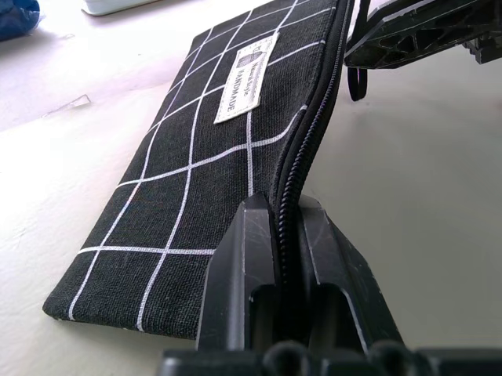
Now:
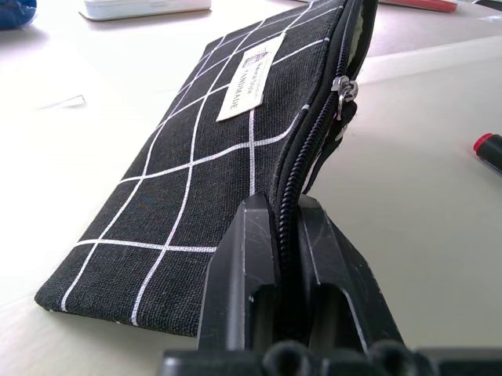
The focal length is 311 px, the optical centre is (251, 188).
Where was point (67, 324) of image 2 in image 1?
[75, 332]
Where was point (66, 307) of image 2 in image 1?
[73, 316]
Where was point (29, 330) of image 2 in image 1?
[40, 338]
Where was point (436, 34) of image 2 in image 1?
out of view
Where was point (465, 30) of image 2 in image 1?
out of view
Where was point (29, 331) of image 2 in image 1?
[40, 339]
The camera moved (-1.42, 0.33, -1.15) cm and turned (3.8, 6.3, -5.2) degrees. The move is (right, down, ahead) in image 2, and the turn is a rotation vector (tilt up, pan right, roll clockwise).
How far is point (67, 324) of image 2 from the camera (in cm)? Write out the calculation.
Same point in image 1: (75, 332)
Lens distortion: small
Corrected for the turn = (75, 332) rotated by (-3.8, -6.3, 5.2) degrees = (4, 350)
Disparity in x = 4 - 67 = -63 px
Pixels from centre = 4 - 251 = -247 px
Depth = (focal length · move right - pixels from centre · move ahead) / disparity = (311 · (-1.42) - (-247) · (-1.15)) / (-63) = (-441.62 - 284.05) / (-63) = -725.67 / (-63) = 11.5 cm
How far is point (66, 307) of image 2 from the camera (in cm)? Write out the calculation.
Same point in image 1: (73, 316)
Lens distortion: small
Corrected for the turn = (73, 316) rotated by (-3.8, -6.3, 5.2) degrees = (4, 332)
Disparity in x = 4 - 66 = -62 px
Pixels from centre = 4 - 251 = -247 px
Depth = (focal length · move right - pixels from centre · move ahead) / disparity = (311 · (-1.42) - (-247) · (-1.15)) / (-62) = (-441.62 - 284.05) / (-62) = -725.67 / (-62) = 11.7 cm
